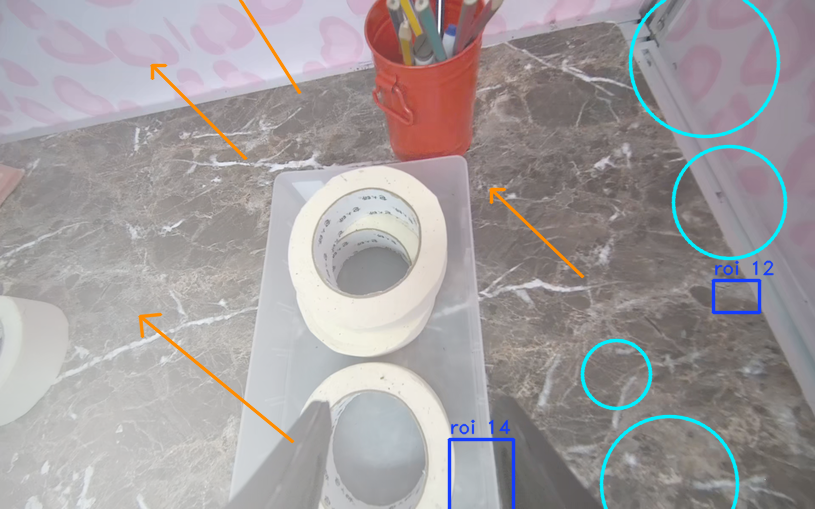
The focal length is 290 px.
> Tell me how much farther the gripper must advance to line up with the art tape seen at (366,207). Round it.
17 centimetres
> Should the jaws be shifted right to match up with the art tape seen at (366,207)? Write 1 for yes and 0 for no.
0
